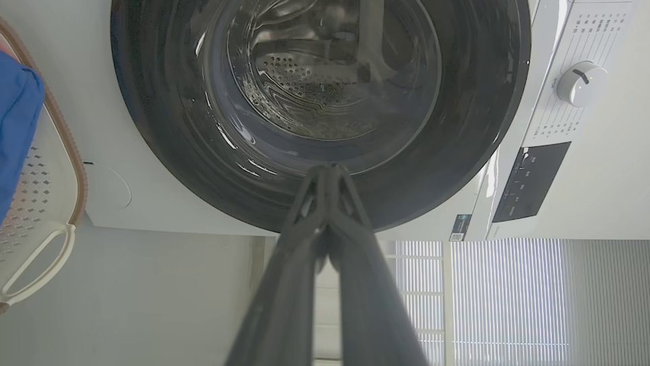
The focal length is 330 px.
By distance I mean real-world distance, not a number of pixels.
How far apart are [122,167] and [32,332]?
0.321 m

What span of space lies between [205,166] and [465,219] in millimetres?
437

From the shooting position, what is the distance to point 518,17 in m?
0.339

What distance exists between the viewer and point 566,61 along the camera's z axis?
0.405m

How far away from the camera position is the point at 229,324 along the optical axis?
4.962 ft

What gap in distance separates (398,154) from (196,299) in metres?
1.012

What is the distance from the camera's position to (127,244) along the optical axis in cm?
80.7

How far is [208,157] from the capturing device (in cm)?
47.6

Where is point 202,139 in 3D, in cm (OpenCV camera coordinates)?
(-17.3, -6.1, 46.1)

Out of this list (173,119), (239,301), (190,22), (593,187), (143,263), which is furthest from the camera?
(239,301)

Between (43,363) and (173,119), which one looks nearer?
(173,119)

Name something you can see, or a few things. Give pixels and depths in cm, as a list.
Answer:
- round white dial (581,82): 41.0 cm

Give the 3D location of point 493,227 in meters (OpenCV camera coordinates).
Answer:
(0.300, 0.079, 0.587)

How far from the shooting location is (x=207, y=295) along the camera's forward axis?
1284 millimetres

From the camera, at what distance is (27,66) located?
355mm

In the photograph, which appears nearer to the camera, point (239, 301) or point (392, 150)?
point (392, 150)

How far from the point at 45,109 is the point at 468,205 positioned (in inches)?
24.58

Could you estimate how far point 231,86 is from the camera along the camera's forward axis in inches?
18.52
